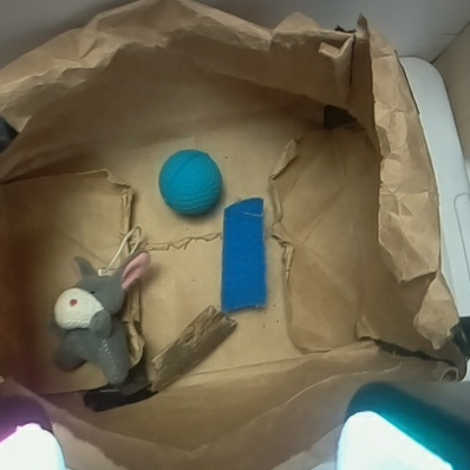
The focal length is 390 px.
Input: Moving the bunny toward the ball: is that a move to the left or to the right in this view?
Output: Right.
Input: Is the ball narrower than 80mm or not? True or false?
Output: True.
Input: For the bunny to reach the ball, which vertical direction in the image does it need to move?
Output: Up.
